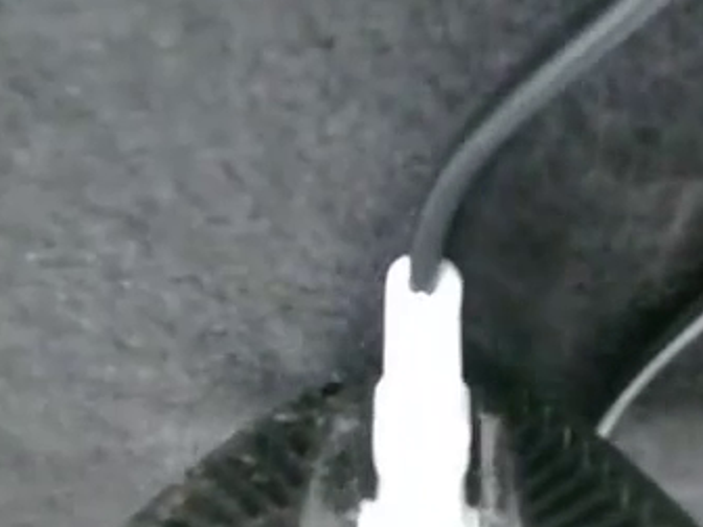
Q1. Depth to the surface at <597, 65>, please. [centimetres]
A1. That's 7.8 cm.

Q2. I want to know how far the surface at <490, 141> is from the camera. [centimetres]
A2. Maybe 8.4 cm.

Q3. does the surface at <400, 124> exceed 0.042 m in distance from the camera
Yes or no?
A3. Yes

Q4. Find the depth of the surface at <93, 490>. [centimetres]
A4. About 15.1 cm from the camera.

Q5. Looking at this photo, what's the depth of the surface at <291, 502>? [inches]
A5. I'd estimate 4.0 in.

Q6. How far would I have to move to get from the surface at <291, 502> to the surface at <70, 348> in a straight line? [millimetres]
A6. Just about 36 mm.

